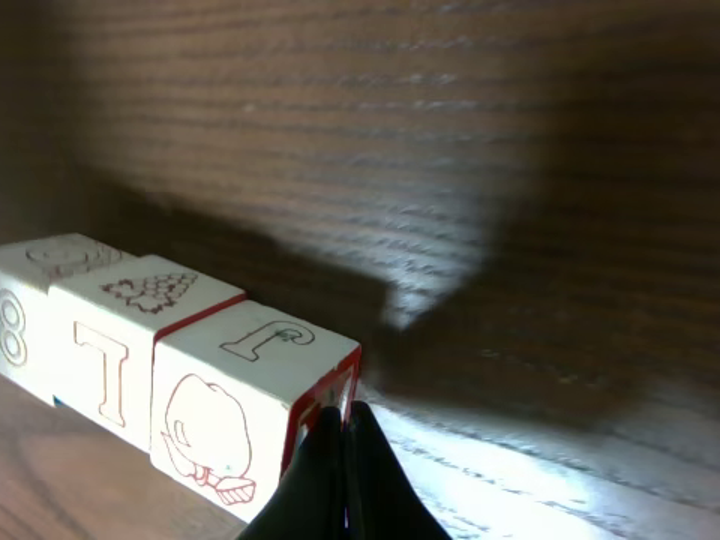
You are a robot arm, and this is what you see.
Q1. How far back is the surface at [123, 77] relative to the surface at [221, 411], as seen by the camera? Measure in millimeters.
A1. Just about 32 mm.

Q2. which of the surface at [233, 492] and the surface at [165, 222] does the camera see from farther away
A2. Farther: the surface at [165, 222]

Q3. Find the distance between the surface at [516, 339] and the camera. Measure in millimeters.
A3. That's 92 mm.

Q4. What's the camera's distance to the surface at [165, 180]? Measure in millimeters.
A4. Roughly 118 mm.

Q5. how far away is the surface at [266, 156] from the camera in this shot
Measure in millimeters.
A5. Depth: 105 mm.

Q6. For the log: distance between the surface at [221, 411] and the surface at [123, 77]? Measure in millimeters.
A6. Around 86 mm, point to point.

